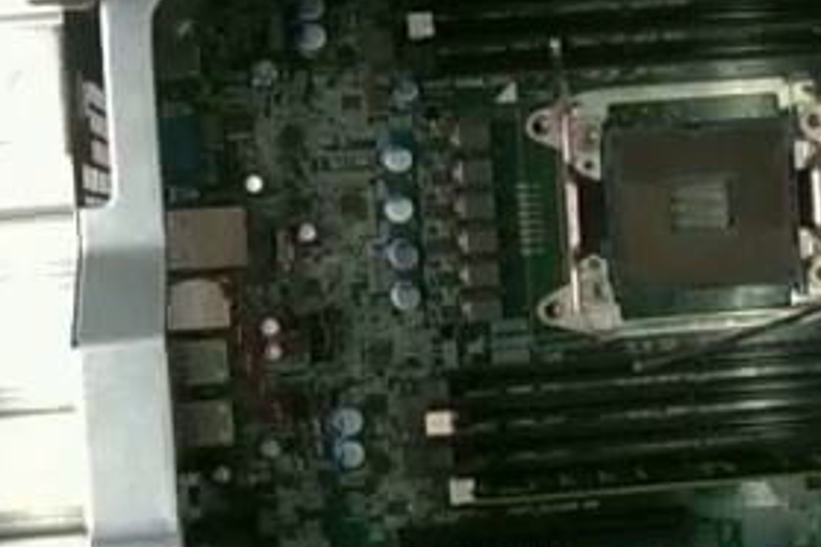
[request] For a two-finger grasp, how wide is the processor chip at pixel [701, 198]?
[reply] Around 0.06 m
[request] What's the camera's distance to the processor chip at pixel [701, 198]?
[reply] Around 0.35 m
